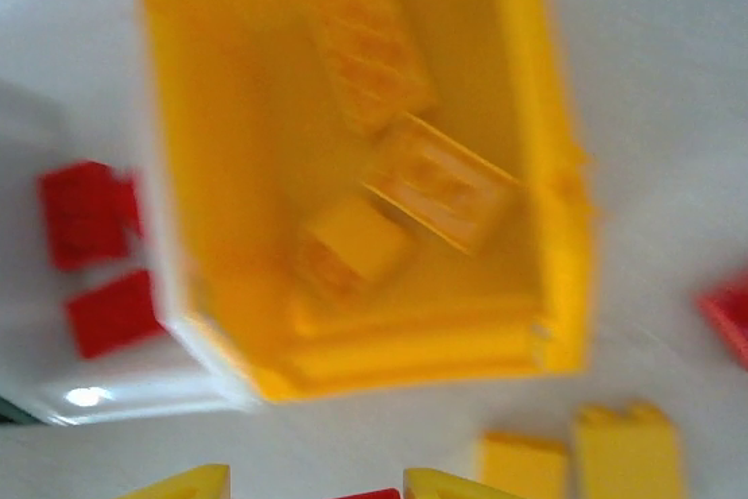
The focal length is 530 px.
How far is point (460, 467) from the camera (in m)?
0.22
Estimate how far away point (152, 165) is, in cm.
17.9
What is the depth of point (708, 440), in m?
0.19
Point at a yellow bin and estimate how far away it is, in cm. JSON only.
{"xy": [267, 144], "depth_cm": 23.8}
